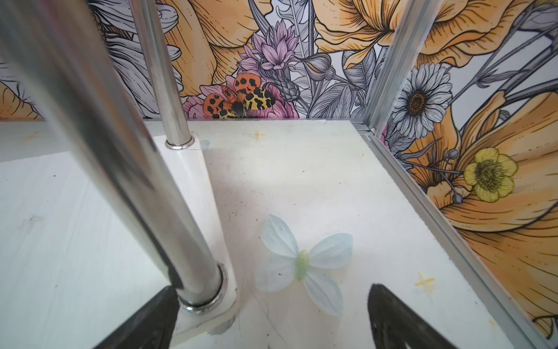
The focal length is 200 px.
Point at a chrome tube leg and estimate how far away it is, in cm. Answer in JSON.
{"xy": [152, 34], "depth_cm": 15.9}
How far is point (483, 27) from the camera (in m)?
0.259
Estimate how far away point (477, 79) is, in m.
0.268
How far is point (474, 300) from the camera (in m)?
0.188
